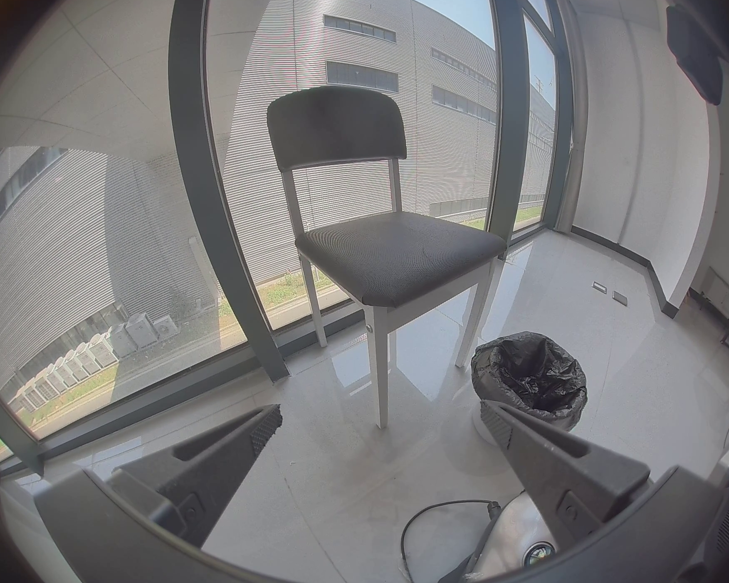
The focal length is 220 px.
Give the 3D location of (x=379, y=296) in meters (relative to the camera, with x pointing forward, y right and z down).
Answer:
(0.278, 0.020, 0.006)

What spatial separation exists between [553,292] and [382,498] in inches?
51.30

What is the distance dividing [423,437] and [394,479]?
0.441 ft

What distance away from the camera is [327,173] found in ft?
1.99

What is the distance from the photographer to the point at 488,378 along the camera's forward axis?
37.3 cm

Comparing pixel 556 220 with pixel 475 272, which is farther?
pixel 556 220

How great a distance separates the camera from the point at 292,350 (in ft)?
2.45

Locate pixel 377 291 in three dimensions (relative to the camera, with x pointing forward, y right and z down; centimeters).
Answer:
(28.2, 1.7, -0.1)

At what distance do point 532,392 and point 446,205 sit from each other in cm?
94.7

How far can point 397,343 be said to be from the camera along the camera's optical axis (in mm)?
777

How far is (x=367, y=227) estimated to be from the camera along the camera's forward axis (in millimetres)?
492

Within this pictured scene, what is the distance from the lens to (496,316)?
0.86m

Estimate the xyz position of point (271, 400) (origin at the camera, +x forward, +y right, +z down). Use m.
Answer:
(0.598, -0.294, 0.338)

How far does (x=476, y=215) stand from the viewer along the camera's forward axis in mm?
1220

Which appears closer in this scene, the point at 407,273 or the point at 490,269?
the point at 407,273

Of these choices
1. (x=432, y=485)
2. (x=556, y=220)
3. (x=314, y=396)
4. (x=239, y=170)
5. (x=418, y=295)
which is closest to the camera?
(x=418, y=295)

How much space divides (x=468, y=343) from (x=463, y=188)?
885mm

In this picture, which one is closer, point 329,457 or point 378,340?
point 378,340

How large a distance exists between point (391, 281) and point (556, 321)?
1008 millimetres

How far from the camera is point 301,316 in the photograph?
0.81 meters

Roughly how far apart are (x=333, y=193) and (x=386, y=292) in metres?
0.50

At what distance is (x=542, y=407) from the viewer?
0.36 meters

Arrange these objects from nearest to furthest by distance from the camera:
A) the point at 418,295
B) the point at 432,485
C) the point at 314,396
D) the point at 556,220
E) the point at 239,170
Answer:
the point at 418,295, the point at 432,485, the point at 239,170, the point at 314,396, the point at 556,220
